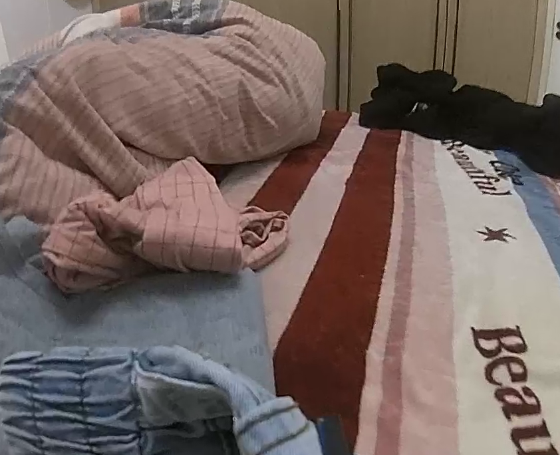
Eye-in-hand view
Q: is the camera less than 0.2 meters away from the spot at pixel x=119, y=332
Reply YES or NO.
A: NO
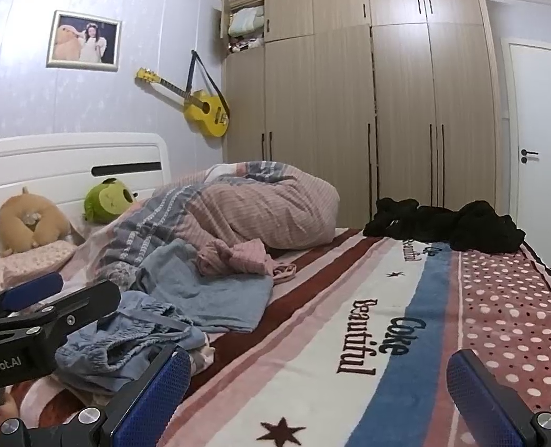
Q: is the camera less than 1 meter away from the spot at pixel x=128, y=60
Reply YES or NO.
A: NO
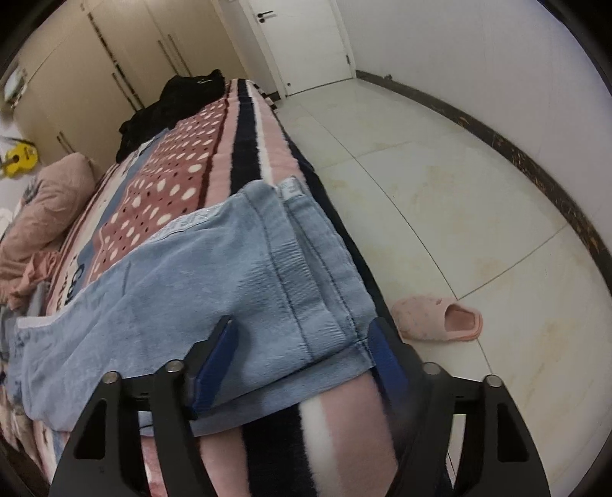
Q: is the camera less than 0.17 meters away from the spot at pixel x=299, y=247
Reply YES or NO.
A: YES
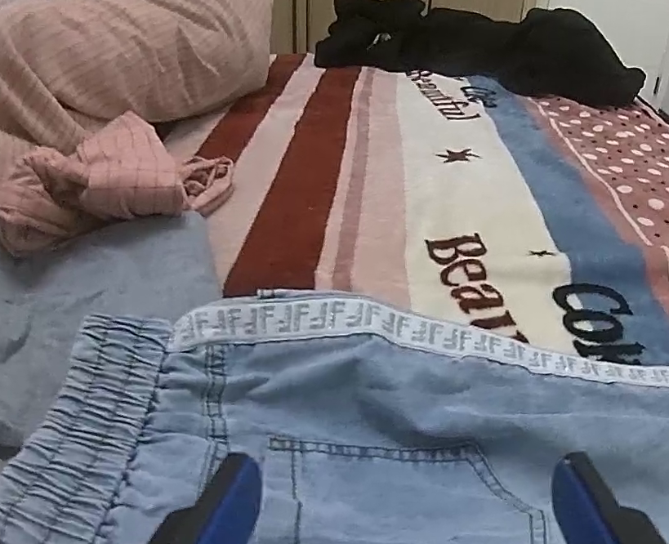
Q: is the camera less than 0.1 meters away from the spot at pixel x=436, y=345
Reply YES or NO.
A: NO
